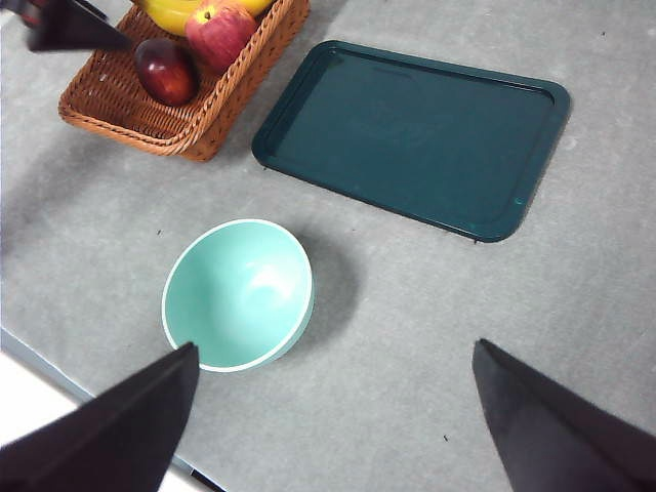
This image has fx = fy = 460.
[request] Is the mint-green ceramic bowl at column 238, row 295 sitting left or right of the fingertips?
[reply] Left.
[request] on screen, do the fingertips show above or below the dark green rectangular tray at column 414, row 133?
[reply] The fingertips appear below the dark green rectangular tray at column 414, row 133 in the photo.
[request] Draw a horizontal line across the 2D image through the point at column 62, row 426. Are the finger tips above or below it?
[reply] In the 2D image, the finger tips are above the point at column 62, row 426.
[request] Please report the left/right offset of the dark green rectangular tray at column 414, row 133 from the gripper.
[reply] Roughly 7.2 cm to the right.
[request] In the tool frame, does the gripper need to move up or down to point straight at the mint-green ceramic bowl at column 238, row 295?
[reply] It's down in the gripper's frame.
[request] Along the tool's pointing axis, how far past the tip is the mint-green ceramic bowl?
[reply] I'd say 25.2 cm.
